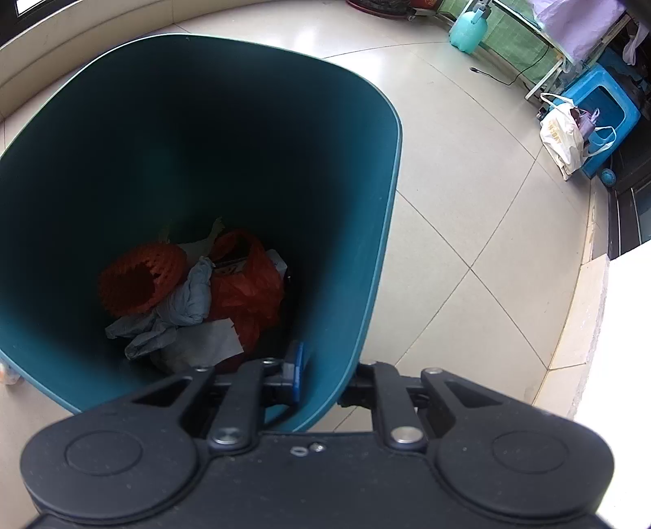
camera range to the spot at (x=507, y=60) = 0.916 m.
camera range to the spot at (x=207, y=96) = 0.165 m.
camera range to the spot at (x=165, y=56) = 0.130 m.
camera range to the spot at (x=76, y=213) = 0.151 m.
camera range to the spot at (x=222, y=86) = 0.159 m.
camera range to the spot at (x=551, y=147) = 0.723 m.
